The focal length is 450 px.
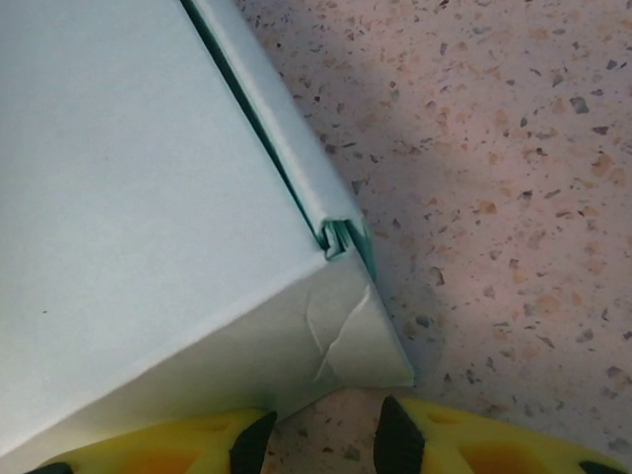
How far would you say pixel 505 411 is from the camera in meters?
0.088

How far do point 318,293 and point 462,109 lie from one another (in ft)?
0.230

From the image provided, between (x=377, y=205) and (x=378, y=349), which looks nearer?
(x=378, y=349)

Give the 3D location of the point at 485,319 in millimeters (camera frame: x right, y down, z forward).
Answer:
(36, 18, 94)

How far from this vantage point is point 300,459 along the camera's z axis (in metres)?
0.094

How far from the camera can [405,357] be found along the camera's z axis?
87mm

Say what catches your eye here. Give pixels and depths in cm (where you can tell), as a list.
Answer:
- table (517,145): 10.4 cm
- box (96,202)

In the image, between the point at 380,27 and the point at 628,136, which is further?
the point at 380,27

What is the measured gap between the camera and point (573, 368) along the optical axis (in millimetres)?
88

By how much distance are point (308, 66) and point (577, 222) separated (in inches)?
3.09

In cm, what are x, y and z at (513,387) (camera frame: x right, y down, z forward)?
(4.0, 3.1, 8.9)

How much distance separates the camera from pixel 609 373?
0.086 meters

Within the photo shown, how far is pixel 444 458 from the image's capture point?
0.205 ft

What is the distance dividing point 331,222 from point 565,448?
4.9 cm

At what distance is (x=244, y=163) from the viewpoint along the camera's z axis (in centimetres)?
6.8

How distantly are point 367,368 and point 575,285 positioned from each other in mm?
47

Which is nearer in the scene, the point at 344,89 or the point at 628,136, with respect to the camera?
the point at 628,136

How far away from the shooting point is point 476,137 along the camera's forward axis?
0.351 feet
